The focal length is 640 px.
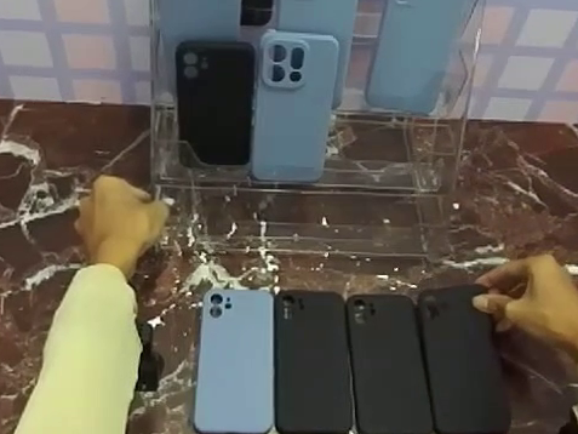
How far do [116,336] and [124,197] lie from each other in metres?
0.154

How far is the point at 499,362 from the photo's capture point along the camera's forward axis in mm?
650

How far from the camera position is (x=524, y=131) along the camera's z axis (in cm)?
87.3

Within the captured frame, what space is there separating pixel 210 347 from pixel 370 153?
1.094 ft

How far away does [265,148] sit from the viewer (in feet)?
2.146

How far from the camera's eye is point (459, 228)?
0.759 m

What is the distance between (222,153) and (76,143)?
0.234 meters

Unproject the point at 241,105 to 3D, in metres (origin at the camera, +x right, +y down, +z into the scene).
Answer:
(-0.047, -0.110, 0.625)

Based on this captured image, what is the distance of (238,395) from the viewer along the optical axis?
0.609 meters

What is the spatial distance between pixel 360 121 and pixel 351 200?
0.436 ft

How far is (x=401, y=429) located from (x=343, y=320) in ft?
0.392

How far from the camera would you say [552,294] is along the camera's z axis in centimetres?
58.7

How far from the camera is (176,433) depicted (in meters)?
0.592

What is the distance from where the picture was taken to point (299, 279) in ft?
2.291

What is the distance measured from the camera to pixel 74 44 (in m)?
0.750

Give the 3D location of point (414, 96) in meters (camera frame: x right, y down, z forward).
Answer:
(0.128, -0.122, 0.642)

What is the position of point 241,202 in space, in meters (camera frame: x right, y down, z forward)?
(-0.056, -0.018, 0.752)
